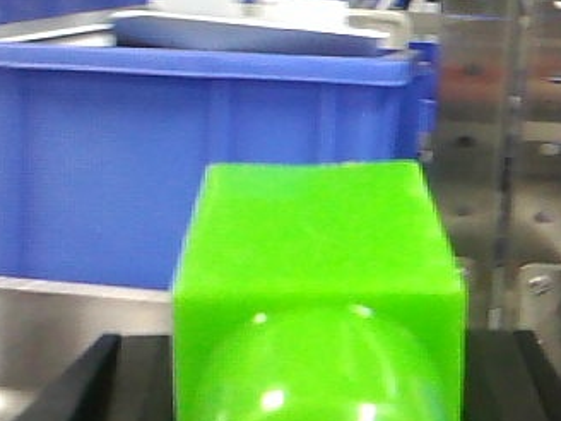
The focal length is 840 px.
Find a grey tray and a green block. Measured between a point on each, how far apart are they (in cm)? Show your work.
Grey tray: at (262, 29), depth ~ 56.1 cm
Green block: at (322, 262), depth ~ 9.6 cm
Difference across the image ~ 9.7 cm
Depth difference = 56.1 - 9.6 = 46.5 cm
Straight-line distance = sqrt(difference across the image**2 + depth difference**2) = sqrt(9.7**2 + 46.5**2) = 47.5 cm
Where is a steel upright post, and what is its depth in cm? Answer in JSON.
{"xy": [510, 31], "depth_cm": 56.5}
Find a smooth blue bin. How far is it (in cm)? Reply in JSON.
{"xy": [118, 168], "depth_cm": 54.1}
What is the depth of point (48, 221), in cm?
55.3
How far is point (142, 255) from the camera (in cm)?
54.5
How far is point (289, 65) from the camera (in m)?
0.509
